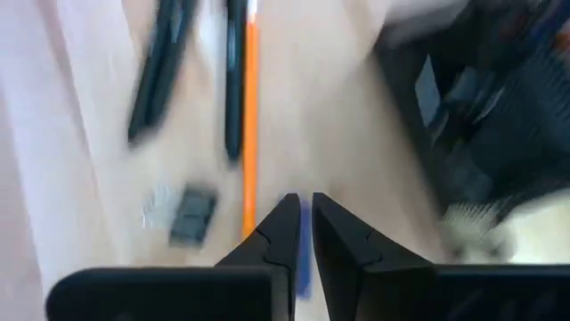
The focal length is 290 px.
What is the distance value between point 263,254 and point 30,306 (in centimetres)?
19.1

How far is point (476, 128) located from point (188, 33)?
17.7 centimetres

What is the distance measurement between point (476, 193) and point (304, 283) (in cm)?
10.4

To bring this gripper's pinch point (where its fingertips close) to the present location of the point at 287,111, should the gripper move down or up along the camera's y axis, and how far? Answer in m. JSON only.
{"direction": "up", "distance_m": 0.048}

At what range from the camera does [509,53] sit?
13.8 cm

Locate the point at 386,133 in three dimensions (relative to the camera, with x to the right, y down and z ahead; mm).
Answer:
(60, -16, 170)

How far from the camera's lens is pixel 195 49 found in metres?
0.18

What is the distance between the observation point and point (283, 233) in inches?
2.86

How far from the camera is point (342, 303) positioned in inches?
2.83

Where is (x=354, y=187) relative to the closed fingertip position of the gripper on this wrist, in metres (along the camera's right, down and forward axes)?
(0.030, -0.003, 0.058)

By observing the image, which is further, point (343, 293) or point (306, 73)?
point (306, 73)

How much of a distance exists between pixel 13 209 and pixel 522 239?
29.6 centimetres

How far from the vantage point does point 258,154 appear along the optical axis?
0.566ft

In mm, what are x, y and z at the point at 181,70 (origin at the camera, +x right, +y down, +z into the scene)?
(-64, -56, 181)

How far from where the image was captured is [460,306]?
0.04m

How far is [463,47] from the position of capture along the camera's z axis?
147 mm

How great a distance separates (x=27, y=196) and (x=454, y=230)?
0.26 m

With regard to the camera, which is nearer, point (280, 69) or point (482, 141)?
point (482, 141)

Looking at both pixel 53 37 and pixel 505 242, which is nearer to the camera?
pixel 505 242

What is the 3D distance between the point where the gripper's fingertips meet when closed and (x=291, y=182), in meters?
0.06

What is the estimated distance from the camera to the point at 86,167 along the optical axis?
177 mm

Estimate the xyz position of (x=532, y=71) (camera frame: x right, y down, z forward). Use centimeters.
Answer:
(11.6, -4.1, 13.4)

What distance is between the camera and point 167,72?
17.5cm

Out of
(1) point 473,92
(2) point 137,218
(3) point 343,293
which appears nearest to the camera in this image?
(3) point 343,293

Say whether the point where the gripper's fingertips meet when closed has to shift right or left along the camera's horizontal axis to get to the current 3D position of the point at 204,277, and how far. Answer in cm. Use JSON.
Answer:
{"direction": "left", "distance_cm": 2.0}

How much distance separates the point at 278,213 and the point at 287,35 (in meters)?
0.13

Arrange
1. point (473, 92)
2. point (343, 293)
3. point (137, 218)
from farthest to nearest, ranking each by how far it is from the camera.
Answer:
point (137, 218) > point (473, 92) > point (343, 293)
